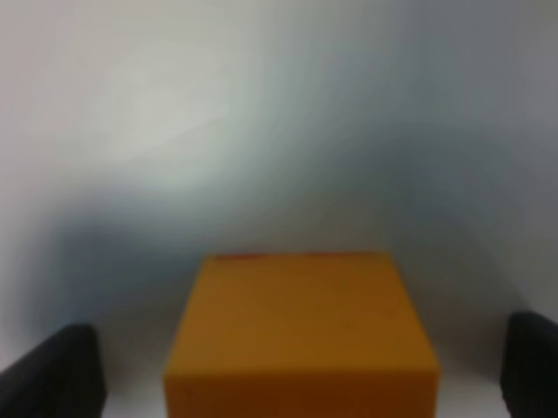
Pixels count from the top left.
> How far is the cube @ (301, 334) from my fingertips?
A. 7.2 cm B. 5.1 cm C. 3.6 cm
C.
